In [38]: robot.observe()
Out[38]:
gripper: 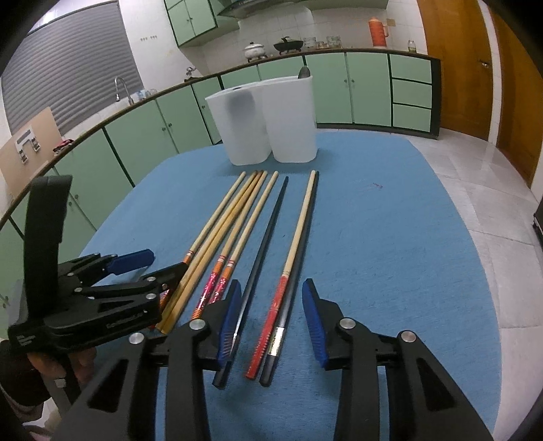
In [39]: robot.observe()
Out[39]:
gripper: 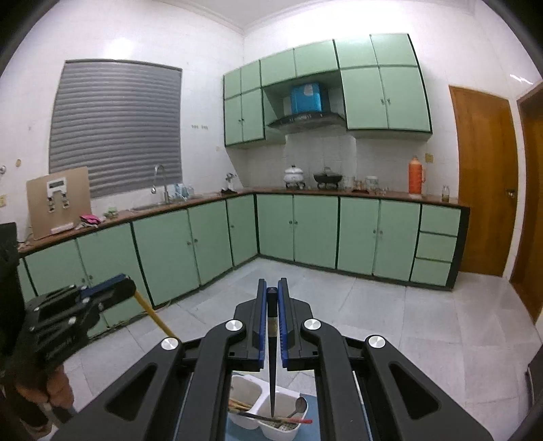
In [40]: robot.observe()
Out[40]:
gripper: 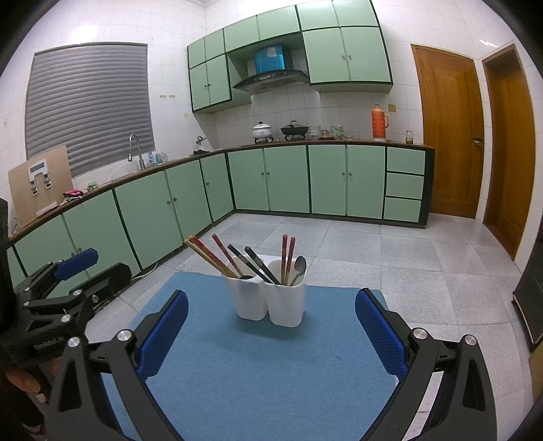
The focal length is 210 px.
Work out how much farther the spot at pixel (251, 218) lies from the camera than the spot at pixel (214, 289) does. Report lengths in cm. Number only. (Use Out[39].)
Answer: 47.8
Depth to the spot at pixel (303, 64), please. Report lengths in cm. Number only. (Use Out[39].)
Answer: 158.2
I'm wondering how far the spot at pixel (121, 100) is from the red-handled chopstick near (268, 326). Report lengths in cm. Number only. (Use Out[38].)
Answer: 220.3
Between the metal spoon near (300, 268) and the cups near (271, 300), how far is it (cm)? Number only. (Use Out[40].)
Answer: 7.5
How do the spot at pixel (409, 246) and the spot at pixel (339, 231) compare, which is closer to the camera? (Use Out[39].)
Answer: spot at pixel (409, 246)
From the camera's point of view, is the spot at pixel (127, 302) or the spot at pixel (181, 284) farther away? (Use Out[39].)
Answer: spot at pixel (181, 284)
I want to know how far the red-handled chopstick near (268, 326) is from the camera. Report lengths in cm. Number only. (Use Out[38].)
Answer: 12.9
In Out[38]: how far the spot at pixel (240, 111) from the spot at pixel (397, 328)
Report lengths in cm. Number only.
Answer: 29.2
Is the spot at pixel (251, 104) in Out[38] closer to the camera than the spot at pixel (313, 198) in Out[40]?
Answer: yes
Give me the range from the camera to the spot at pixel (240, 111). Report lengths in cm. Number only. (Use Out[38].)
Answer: 24.7
